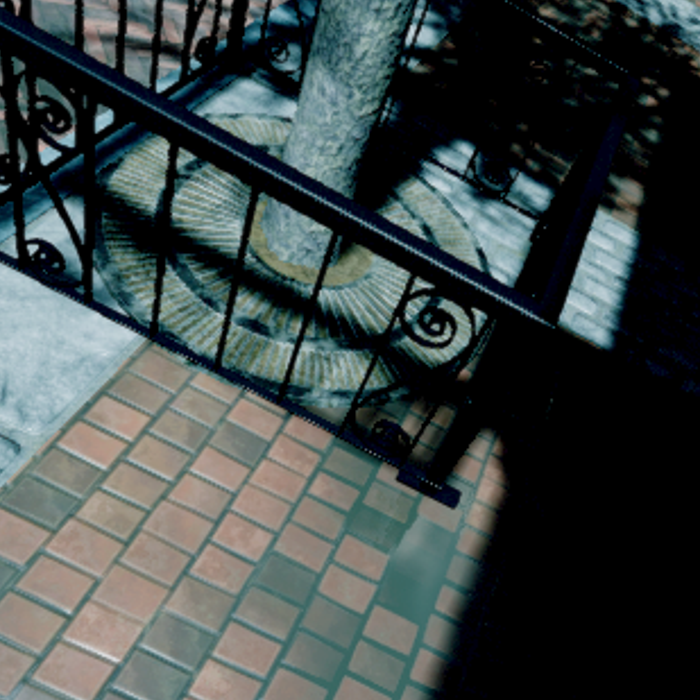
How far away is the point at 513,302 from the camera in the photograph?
80.0 inches

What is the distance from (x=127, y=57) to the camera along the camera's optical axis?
429 centimetres

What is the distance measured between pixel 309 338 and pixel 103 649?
4.58ft

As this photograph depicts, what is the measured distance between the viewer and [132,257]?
3169 millimetres

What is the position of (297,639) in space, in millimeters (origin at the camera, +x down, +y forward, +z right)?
(934, 2358, -153)

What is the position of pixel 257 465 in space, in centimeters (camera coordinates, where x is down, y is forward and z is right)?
(43, 273, -32)

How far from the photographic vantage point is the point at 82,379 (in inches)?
109

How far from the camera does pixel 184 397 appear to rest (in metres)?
2.84

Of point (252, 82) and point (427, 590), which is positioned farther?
point (252, 82)

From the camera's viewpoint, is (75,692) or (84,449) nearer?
(75,692)

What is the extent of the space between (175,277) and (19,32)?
1142 millimetres

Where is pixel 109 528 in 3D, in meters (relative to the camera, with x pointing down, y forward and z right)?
(0.58, 2.46, -0.74)

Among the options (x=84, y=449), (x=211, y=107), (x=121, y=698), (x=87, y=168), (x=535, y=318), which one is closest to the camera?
(x=535, y=318)

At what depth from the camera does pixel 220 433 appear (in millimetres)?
2781

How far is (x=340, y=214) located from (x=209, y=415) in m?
1.08

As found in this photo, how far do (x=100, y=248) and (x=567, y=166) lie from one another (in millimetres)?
3015

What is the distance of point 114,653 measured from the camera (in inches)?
87.5

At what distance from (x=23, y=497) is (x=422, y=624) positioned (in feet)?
4.41

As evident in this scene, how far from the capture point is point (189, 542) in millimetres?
2486

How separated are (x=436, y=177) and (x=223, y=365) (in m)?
1.89

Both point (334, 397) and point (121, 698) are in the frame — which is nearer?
point (121, 698)

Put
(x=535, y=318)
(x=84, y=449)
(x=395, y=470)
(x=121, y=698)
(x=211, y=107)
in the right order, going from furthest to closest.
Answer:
1. (x=211, y=107)
2. (x=395, y=470)
3. (x=84, y=449)
4. (x=121, y=698)
5. (x=535, y=318)

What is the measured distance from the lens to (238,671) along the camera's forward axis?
2267mm
